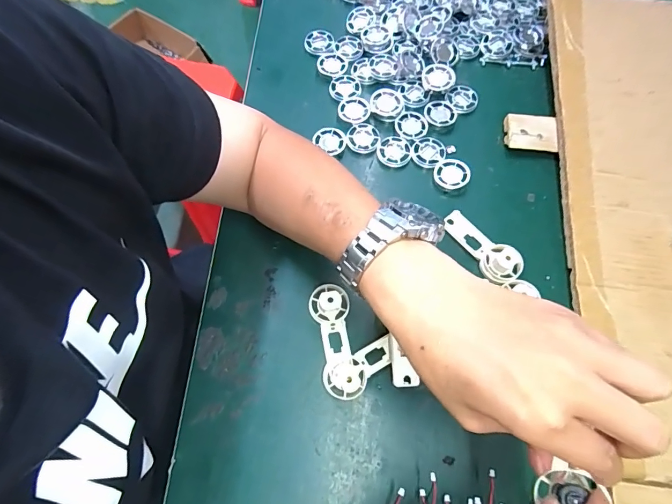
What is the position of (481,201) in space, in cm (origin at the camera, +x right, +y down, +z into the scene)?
(16.5, -5.7, 46.7)

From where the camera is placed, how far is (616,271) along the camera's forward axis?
1.390ft

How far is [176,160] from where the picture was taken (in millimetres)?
284

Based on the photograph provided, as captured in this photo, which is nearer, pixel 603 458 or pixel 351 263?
pixel 603 458

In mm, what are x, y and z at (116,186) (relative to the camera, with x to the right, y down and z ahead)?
(-139, -41, 247)

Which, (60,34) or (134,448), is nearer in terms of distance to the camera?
(60,34)

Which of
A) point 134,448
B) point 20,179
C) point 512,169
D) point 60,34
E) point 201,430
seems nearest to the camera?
point 20,179

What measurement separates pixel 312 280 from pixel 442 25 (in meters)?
0.38

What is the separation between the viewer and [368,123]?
0.49 metres

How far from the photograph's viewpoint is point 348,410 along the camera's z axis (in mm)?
376

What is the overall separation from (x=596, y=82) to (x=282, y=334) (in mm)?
482

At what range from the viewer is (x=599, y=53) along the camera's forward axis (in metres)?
0.52

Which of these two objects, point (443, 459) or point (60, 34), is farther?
point (443, 459)

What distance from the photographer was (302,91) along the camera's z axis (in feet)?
1.69

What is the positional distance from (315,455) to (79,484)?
190 mm

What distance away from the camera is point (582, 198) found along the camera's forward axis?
447mm

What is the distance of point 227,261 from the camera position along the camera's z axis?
16.87 inches

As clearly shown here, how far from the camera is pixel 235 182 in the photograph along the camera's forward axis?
365mm

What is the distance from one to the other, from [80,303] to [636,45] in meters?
0.67

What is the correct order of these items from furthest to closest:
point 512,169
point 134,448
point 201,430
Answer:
point 512,169 → point 201,430 → point 134,448

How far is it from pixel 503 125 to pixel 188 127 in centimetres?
37.7

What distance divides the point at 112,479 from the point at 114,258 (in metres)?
0.15

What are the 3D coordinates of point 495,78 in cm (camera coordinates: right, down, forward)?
(20.8, -22.8, 53.9)
